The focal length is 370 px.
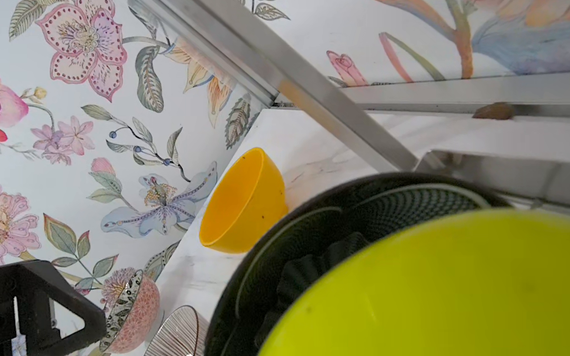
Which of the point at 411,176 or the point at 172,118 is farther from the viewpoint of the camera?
the point at 172,118

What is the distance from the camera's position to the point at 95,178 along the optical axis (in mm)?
646

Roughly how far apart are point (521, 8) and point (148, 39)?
1.845ft

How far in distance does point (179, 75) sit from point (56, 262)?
39.6cm

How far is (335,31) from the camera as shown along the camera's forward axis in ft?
1.314

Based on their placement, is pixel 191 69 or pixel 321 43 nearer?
pixel 321 43

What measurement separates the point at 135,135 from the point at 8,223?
26.5cm

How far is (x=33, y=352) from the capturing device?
223 mm

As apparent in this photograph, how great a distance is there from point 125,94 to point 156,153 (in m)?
0.110

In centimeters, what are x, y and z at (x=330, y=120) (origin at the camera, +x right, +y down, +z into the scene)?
(1.8, -2.2, 16.0)

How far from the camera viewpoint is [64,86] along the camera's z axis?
604mm

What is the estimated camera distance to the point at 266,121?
2.010 feet

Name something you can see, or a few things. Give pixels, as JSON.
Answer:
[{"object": "floral bowl", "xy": [130, 314]}, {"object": "orange bowl", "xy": [243, 202]}]

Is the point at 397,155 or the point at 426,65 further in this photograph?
the point at 426,65

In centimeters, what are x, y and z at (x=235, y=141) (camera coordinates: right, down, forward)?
(-10.2, -6.5, 72.8)

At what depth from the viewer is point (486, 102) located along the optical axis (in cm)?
29.1

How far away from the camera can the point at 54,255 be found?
640 millimetres

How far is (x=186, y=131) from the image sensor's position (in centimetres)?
69.0
